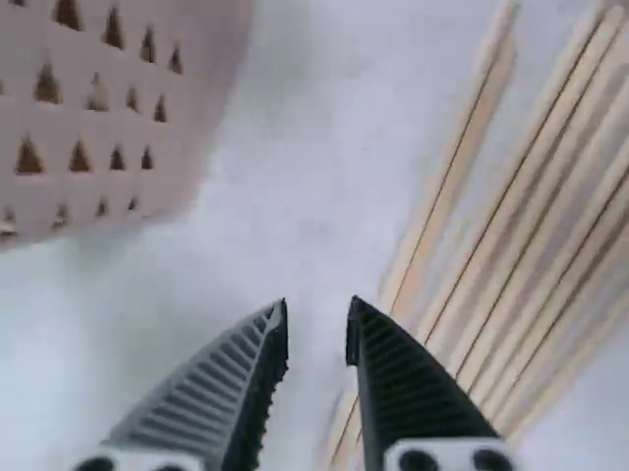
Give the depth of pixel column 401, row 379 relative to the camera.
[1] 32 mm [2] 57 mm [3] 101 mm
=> [3]
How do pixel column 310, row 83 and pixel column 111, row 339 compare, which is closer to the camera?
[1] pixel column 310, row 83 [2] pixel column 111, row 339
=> [1]
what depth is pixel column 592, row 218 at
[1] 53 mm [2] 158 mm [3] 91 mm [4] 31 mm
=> [2]
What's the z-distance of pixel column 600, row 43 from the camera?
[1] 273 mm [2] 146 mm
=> [2]
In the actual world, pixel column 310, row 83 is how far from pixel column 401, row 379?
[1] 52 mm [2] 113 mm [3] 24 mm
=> [2]
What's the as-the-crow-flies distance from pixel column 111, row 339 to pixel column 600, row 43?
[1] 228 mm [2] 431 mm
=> [1]
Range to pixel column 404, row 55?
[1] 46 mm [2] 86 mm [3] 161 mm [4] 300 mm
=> [3]
